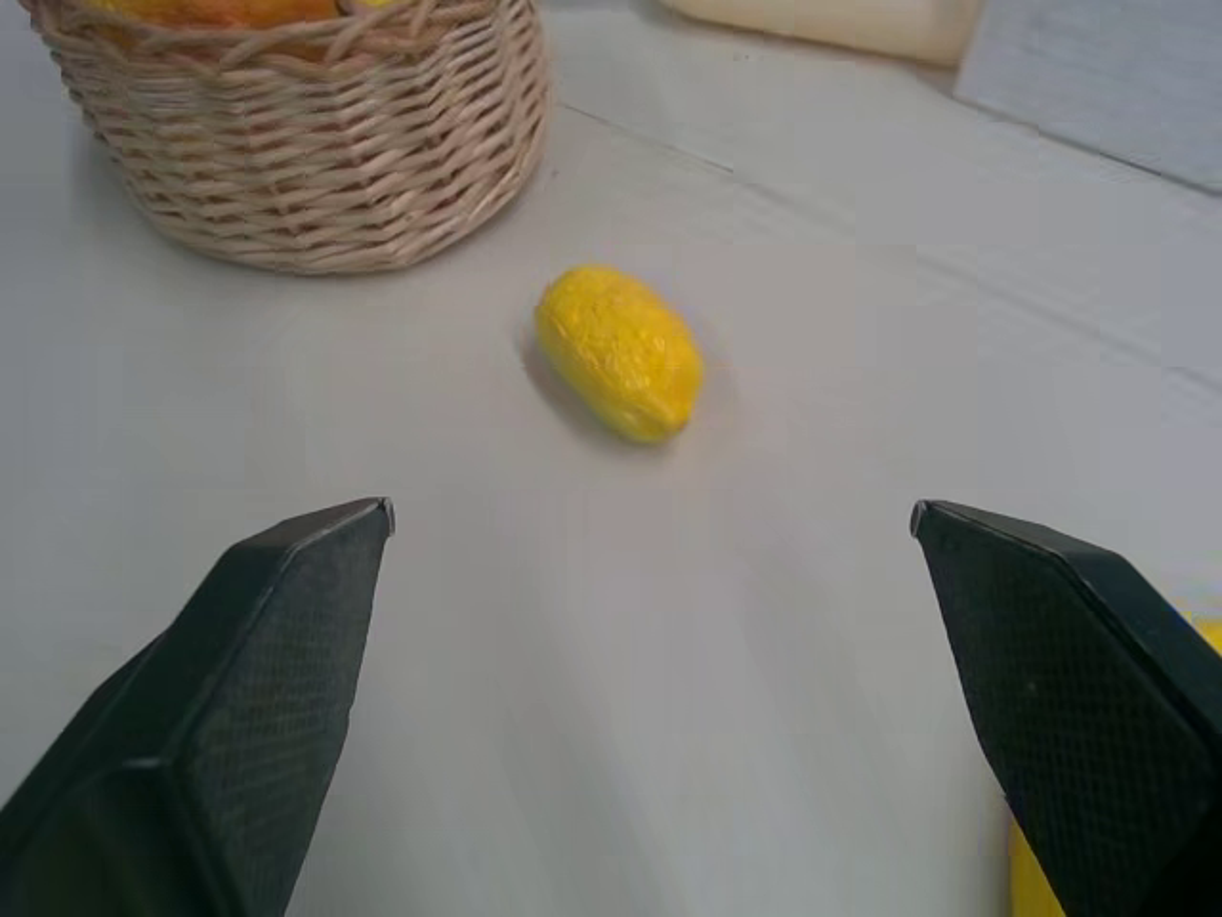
In the real world, how wide is the lemon at (617,350), in mm?
Answer: Probably around 46 mm.
real length of the lemon at (617,350), in mm?
Answer: Around 71 mm long.
